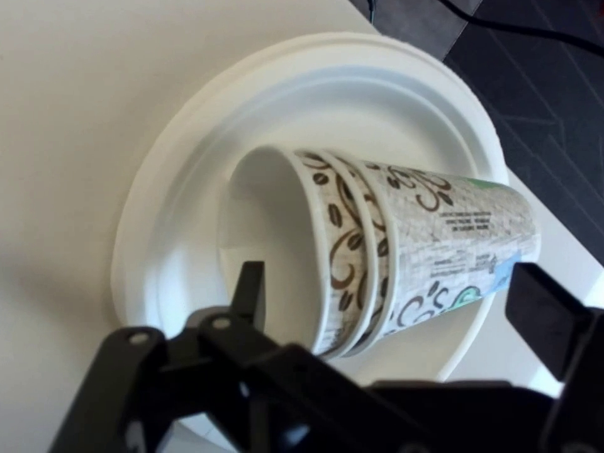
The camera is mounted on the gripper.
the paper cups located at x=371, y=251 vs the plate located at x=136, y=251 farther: the plate
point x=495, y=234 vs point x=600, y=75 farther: point x=600, y=75
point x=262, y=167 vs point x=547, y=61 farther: point x=547, y=61
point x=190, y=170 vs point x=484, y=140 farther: point x=484, y=140
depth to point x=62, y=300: 7.9 inches
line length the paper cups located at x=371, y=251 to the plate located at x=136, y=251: 4.2 inches
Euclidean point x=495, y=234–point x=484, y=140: 2.7 inches
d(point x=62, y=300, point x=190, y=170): 3.1 inches
